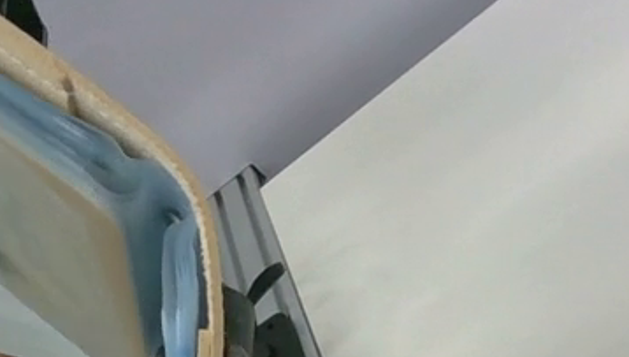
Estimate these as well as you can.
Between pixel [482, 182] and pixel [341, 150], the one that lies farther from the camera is pixel [341, 150].
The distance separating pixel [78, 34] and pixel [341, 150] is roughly 254 mm.
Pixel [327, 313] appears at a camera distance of 583 mm.
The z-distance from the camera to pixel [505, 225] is 539 mm.
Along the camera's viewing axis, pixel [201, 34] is 694 mm out.
